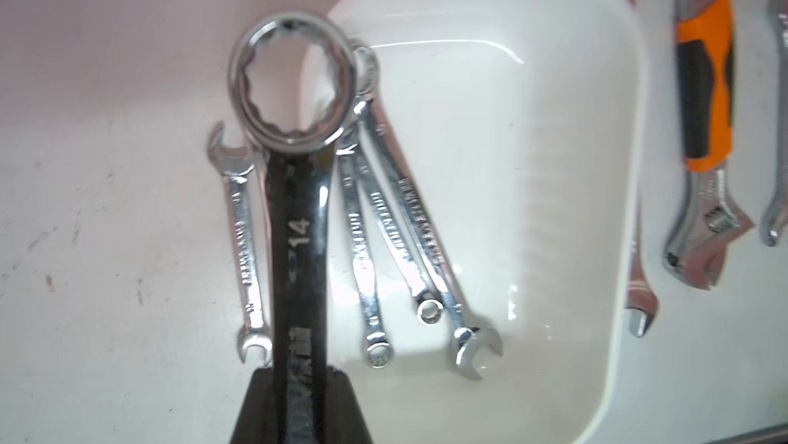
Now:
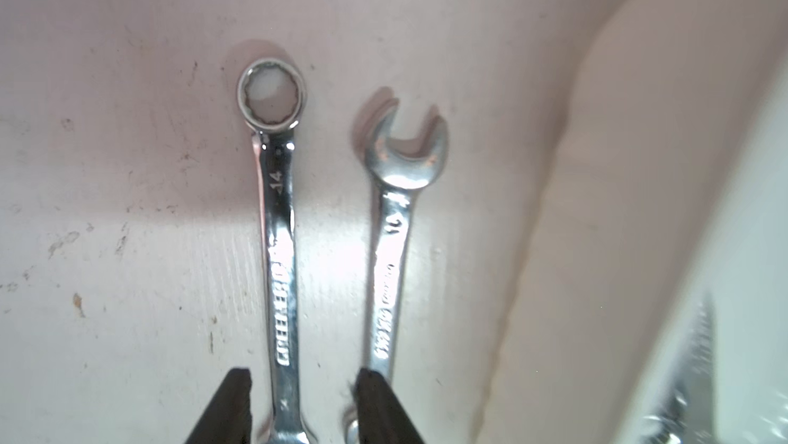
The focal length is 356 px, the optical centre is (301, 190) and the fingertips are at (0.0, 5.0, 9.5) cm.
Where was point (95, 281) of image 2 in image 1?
[59, 265]
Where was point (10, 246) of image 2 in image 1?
[4, 248]
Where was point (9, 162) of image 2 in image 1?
[3, 194]
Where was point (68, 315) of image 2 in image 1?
[42, 292]
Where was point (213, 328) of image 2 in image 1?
[140, 286]
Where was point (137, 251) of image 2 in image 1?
[86, 239]
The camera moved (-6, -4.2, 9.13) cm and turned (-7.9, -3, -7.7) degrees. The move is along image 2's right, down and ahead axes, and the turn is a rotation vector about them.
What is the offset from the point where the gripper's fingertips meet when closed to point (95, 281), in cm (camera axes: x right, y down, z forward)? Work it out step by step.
Match in image 1: (59, 265)
Lens distortion: small
With the camera's turn undone = (59, 265) rotated by (7.9, 3, 7.7) degrees = (84, 183)
Shift in y = 183 - 281 = -98 px
Pixels from centre = 183 - 190 = -7 px
Depth = (focal length * move down - pixels from centre * move ahead) / shift = (356 * (-4.2) - (-7) * 9.13) / (-98) = (-1495.2 - (-63.91)) / (-98) = -1431.29 / (-98) = 14.6 cm
Right of the camera ~ -8.5 cm
Down from the camera ~ 3.5 cm
Offset = (right, down, depth) - fingertips = (-8.5, 3.5, 14.6) - (0.0, 5.0, 9.5) = (-8.5, -1.5, 5.1) cm
Would closing now pinch that exact spot? no
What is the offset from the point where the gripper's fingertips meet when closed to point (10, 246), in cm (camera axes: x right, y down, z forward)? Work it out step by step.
Match in image 1: (4, 248)
Lens distortion: small
With the camera's turn undone = (4, 248) rotated by (7.9, 3, 7.7) degrees = (34, 160)
Shift in y = 160 - 246 = -86 px
Pixels from centre = 160 - 190 = -30 px
Depth = (focal length * move down - pixels from centre * move ahead) / shift = (356 * (-4.2) - (-30) * 9.13) / (-86) = (-1495.2 - (-273.9)) / (-86) = -1221.3 / (-86) = 14.2 cm
Right of the camera = (x - centre x) * depth / focal length = (10 - 301) * 14.2 / 356 = -11.6 cm
Down from the camera = (y - centre y) * depth / focal length = (246 - 190) * 14.2 / 356 = 2.2 cm
Offset = (right, down, depth) - fingertips = (-11.6, 2.2, 14.2) - (0.0, 5.0, 9.5) = (-11.6, -2.8, 4.7) cm
Would closing now pinch that exact spot? no
